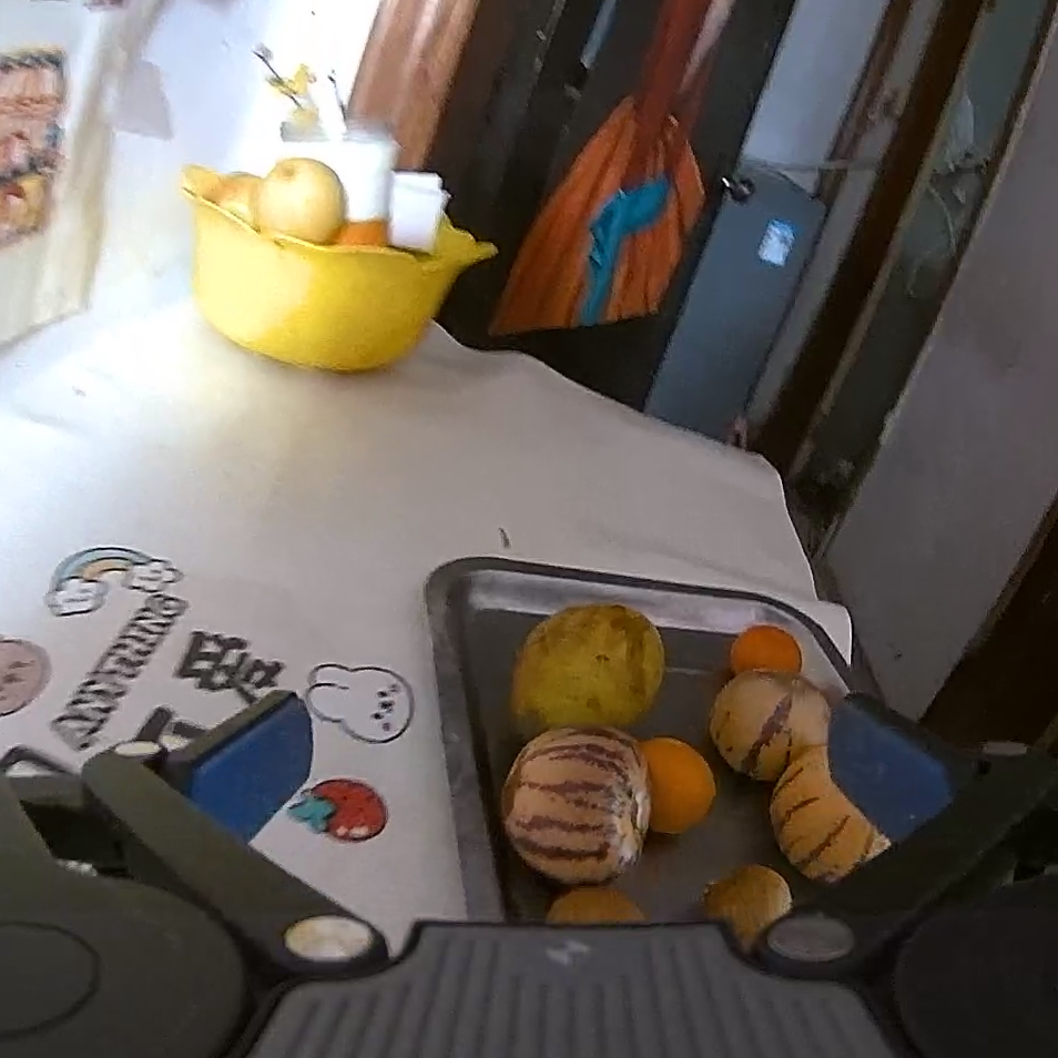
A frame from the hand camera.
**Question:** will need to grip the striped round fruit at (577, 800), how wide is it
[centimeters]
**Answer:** 4.5

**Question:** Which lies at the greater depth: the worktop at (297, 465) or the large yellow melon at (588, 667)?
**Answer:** worktop

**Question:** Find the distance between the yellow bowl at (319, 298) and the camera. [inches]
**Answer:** 18.3

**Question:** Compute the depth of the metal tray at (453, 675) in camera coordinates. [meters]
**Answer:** 0.299

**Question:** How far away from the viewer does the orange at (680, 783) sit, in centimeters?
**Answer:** 26.5

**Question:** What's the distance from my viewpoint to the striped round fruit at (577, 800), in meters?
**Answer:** 0.228

